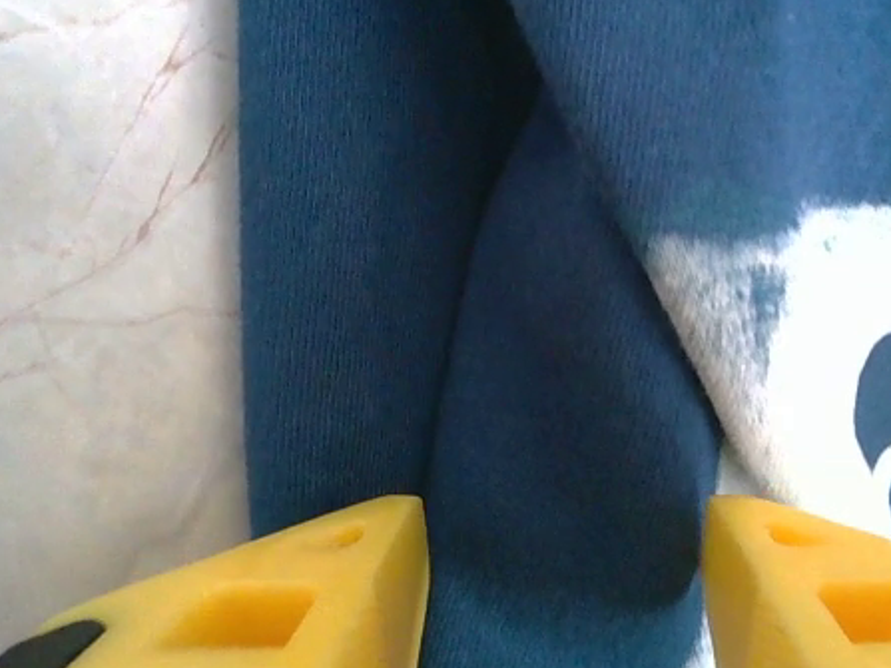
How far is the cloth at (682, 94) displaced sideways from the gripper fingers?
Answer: 1.3 cm to the right
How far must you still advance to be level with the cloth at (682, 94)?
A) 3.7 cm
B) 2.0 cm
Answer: B) 2.0 cm
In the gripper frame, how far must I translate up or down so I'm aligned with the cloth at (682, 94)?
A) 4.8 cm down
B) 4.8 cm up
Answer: B) 4.8 cm up
